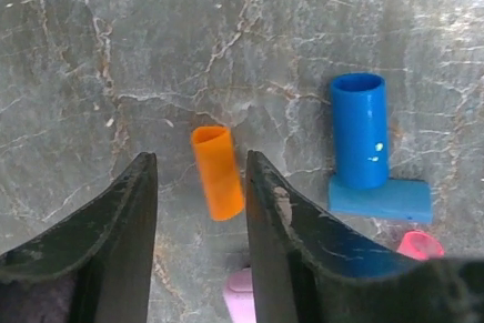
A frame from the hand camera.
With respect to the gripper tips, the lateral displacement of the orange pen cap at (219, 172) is 0.2 inches to the right.
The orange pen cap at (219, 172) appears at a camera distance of 6.1 inches.
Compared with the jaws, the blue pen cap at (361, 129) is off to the right.
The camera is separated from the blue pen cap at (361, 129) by 5.3 inches.
